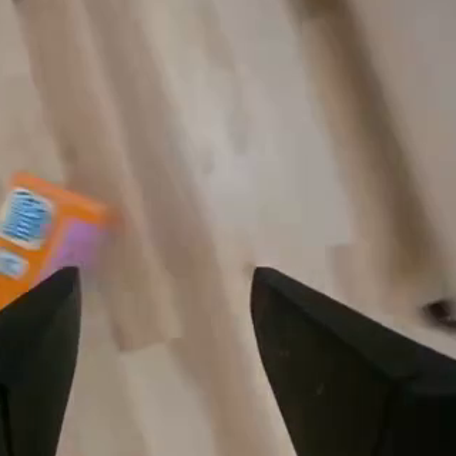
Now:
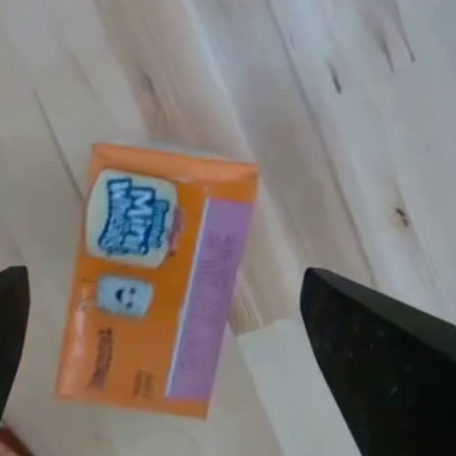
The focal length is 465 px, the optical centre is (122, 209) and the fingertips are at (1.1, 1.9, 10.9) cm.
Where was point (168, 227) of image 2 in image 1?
[45, 228]
